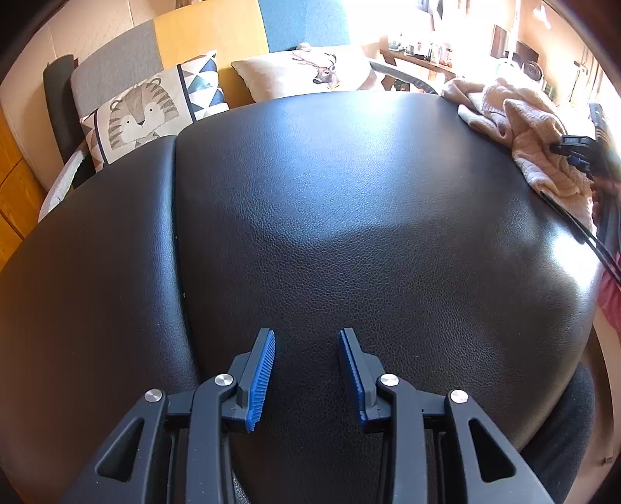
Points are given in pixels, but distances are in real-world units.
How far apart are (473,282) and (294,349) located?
135mm

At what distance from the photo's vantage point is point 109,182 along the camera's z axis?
9.42 inches

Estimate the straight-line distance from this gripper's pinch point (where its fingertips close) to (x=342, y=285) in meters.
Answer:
0.038

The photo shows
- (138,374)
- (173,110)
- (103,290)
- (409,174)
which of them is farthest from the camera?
(173,110)

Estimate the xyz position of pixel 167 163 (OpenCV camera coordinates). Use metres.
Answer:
(-0.173, -0.136, 0.241)

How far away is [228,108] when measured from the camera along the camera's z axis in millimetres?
604

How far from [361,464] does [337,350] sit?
6.9 cm

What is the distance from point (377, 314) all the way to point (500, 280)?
0.113 metres

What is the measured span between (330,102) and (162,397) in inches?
15.51

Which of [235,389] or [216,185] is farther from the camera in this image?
[216,185]

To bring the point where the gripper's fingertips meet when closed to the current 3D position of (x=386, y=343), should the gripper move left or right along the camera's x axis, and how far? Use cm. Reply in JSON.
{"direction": "right", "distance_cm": 4.6}

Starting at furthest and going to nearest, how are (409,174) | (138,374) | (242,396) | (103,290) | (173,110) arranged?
(173,110)
(409,174)
(103,290)
(138,374)
(242,396)

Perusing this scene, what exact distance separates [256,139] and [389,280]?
21.7 cm

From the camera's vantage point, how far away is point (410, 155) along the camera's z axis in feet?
0.727

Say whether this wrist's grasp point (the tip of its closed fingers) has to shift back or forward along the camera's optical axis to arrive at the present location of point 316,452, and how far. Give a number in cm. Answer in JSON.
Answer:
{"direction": "back", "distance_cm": 3.1}

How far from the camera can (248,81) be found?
56.3 centimetres

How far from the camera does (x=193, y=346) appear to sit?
0.435ft

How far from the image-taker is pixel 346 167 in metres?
0.209

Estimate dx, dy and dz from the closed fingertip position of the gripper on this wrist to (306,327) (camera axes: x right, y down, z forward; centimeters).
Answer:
(0.1, -0.3, 0.5)

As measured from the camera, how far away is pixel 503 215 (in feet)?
0.584

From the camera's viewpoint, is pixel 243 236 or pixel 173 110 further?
pixel 173 110

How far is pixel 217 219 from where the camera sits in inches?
7.16

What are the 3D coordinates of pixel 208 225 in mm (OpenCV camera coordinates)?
(-79, -38, 180)

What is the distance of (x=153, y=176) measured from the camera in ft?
0.741

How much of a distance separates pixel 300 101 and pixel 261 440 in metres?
0.410

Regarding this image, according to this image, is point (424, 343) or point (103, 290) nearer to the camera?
point (424, 343)

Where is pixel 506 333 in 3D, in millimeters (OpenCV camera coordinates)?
(144, 44, 123)
